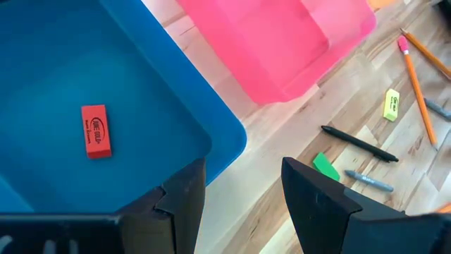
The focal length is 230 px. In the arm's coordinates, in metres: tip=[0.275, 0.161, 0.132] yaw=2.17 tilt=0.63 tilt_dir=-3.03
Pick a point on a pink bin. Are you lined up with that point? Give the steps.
Pink bin: at (274, 42)
Going straight down, the gripper lands at: (192, 172)
Gap right in the picture ≈ 0.105 m
Gap up in the picture ≈ 0.174 m
Picture right, in the arm's axes = (cos(yaw), sin(yaw)) = (cos(2.17), sin(2.17)) = (-0.564, 0.826)
Picture up, in the arm's axes = (-sin(yaw), cos(yaw)) = (-0.826, -0.564)
Move = gap right × picture right + gap up × picture up = 0.105 × (-0.564, 0.826) + 0.174 × (-0.826, -0.564) = (-0.203, -0.011) m
Target = tip + move = (0.275, 0.161) + (-0.203, -0.011) = (0.072, 0.150) m
Distance to move = √((-0.203)² + (-0.011)²) = 0.203 m
Lined up (within 0.02 m)? 0.203 ≥ 0.02, so no
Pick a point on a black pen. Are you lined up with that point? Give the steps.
Black pen: at (359, 143)
Going straight down, the gripper lands at: (192, 172)
Gap right in the picture ≈ 0.240 m
Gap up in the picture ≈ 0.042 m
Picture right, in the arm's axes = (cos(yaw), sin(yaw)) = (cos(2.17), sin(2.17)) = (-0.564, 0.826)
Picture up, in the arm's axes = (-sin(yaw), cos(yaw)) = (-0.826, -0.564)
Move = gap right × picture right + gap up × picture up = 0.240 × (-0.564, 0.826) + 0.042 × (-0.826, -0.564) = (-0.170, 0.175) m
Target = tip + move = (0.275, 0.161) + (-0.170, 0.175) = (0.105, 0.336) m
Distance to move = √((-0.170)² + 0.175²) = 0.244 m
Lined up (within 0.02 m)? 0.244 ≥ 0.02, so no
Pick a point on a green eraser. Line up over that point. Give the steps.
Green eraser: at (325, 167)
Going straight down, the gripper lands at: (192, 172)
Gap right in the picture ≈ 0.177 m
Gap up in the picture ≈ 0.007 m
Picture right, in the arm's axes = (cos(yaw), sin(yaw)) = (cos(2.17), sin(2.17)) = (-0.564, 0.826)
Picture up, in the arm's axes = (-sin(yaw), cos(yaw)) = (-0.826, -0.564)
Move = gap right × picture right + gap up × picture up = 0.177 × (-0.564, 0.826) + 0.007 × (-0.826, -0.564) = (-0.106, 0.142) m
Target = tip + move = (0.275, 0.161) + (-0.106, 0.142) = (0.169, 0.303) m
Distance to move = √((-0.106)² + 0.142²) = 0.177 m
Lined up already (within 0.02 m)? 0.177 ≥ 0.02, so no
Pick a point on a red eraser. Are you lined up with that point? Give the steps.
Red eraser: at (95, 130)
Going straight down, the gripper lands at: (192, 172)
Gap right in the picture ≈ -0.096 m
Gap up in the picture ≈ 0.038 m
Picture right, in the arm's axes = (cos(yaw), sin(yaw)) = (cos(2.17), sin(2.17)) = (-0.564, 0.826)
Picture up, in the arm's axes = (-sin(yaw), cos(yaw)) = (-0.826, -0.564)
Move = gap right × picture right + gap up × picture up = -0.096 × (-0.564, 0.826) + 0.038 × (-0.826, -0.564) = (0.023, -0.101) m
Target = tip + move = (0.275, 0.161) + (0.023, -0.101) = (0.298, 0.060) m
Distance to move = √(0.023² + (-0.101)²) = 0.104 m
Lined up (within 0.02 m)? 0.104 ≥ 0.02, so no
